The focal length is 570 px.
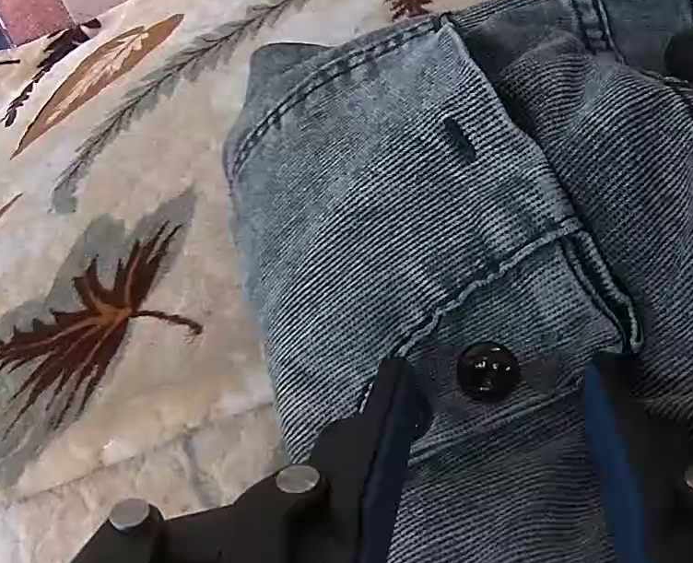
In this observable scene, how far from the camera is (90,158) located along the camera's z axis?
32.3cm

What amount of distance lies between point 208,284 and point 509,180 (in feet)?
0.459

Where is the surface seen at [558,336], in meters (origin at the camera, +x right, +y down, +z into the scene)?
(0.040, 0.011, 0.103)

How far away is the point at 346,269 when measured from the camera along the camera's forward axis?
0.424ft

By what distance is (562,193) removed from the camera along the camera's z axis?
0.106m

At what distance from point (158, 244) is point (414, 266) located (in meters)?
0.161

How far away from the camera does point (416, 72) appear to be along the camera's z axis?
13.4 centimetres

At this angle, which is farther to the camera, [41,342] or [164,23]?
[164,23]

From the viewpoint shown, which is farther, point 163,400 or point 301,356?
point 163,400

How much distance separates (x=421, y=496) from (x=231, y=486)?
0.077 meters

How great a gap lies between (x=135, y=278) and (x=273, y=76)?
112mm

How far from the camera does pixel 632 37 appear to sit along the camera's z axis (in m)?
0.138

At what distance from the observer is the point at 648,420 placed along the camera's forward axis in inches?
3.17

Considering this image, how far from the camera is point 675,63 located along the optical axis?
0.134 metres

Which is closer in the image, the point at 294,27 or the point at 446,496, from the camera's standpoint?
the point at 446,496

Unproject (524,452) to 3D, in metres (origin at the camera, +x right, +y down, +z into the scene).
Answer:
(0.033, 0.034, 0.103)

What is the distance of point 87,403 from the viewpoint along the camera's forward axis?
0.203 metres

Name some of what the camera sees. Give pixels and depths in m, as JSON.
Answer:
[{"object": "jeans", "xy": [590, 240], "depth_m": 0.102}, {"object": "waistband button", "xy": [487, 369], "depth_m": 0.109}]
